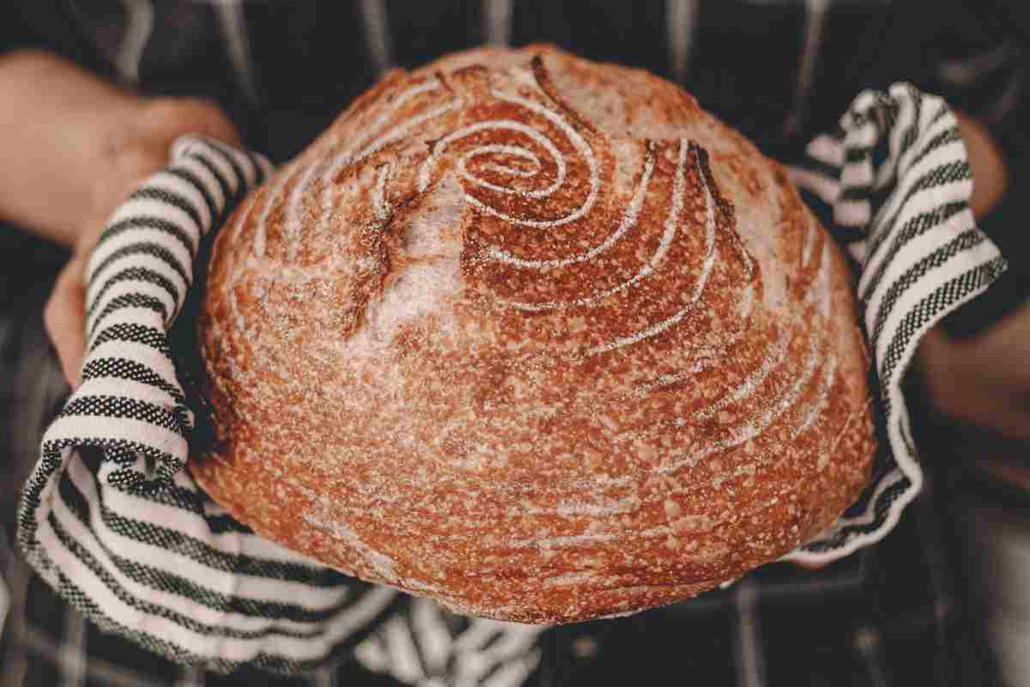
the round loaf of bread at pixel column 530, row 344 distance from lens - 378 millimeters.
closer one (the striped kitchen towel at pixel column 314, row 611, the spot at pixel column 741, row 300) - The spot at pixel column 741, row 300.
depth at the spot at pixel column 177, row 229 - 422 millimeters.
